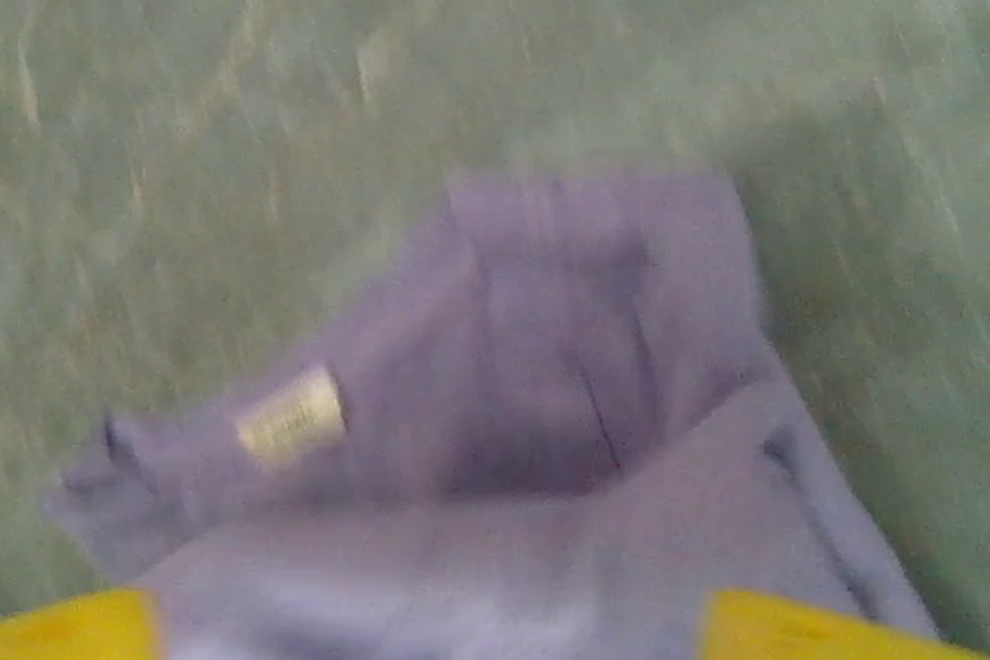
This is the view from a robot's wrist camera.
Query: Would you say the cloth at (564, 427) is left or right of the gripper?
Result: right
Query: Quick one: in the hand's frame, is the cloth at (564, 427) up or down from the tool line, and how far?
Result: down: 4.2 cm
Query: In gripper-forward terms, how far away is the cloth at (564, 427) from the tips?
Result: 10.9 cm
